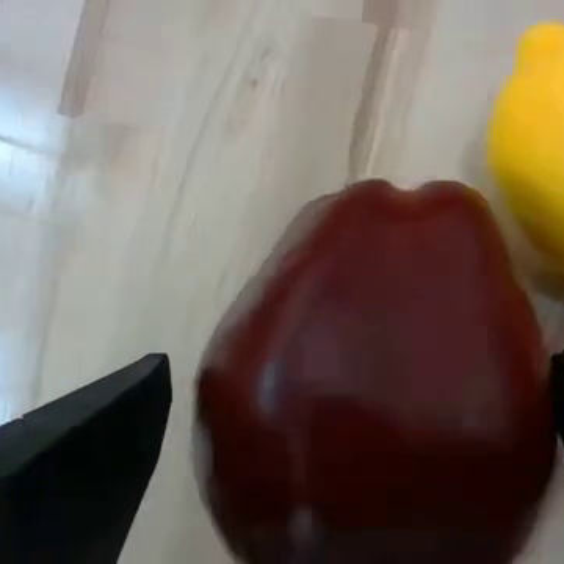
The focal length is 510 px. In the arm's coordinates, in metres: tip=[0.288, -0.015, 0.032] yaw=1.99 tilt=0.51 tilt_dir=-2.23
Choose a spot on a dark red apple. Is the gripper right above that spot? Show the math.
Dark red apple: pixel (376, 368)
Spot straight below the gripper: (363, 375)
Gap right in the image ≈ 0.005 m
Gap up in the image ≈ 0.002 m
Image right, in the arm's axes = (cos(yaw), sin(yaw)) = (cos(1.99), sin(1.99)) = (-0.407, 0.913)
Image up, in the arm's axes = (-sin(yaw), cos(yaw)) = (-0.913, -0.407)
Move = gap right × image right + gap up × image up = 0.005 × (-0.407, 0.913) + 0.002 × (-0.913, -0.407) = (-0.004, 0.004) m
Goal = tip + move = (0.288, -0.015) + (-0.004, 0.004) = (0.284, -0.011) m
Length of the move = √((-0.004)² + 0.004²) = 0.006 m
Lined up (within 0.02 m)? 0.006 < 0.02, so yes
